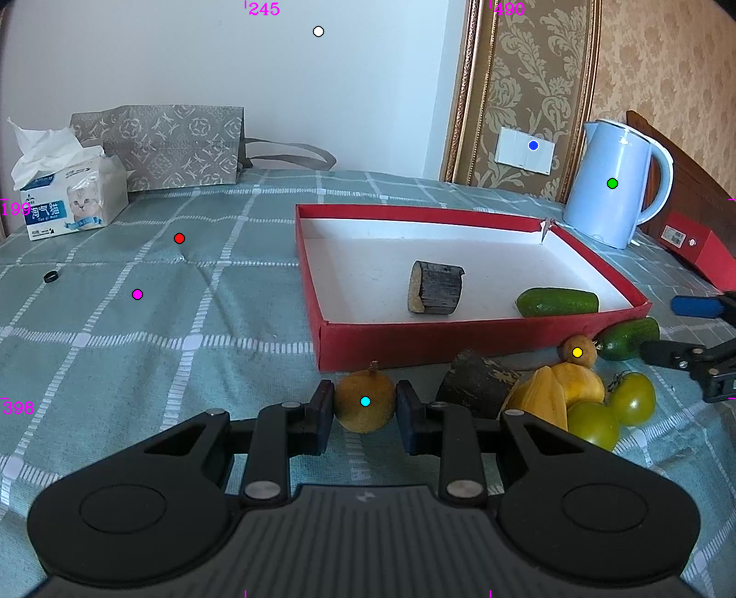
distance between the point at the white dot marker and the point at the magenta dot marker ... 69.4 centimeters
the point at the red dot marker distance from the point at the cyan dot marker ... 27.1 centimeters
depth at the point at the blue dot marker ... 71.1 centimeters
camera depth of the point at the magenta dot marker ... 22.2 centimeters
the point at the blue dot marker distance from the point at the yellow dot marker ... 72.1 centimeters
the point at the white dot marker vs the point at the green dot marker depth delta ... 9.1 centimeters
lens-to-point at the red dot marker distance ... 30.4 centimeters
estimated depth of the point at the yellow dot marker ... 20.4 centimeters
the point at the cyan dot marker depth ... 13.8 centimeters
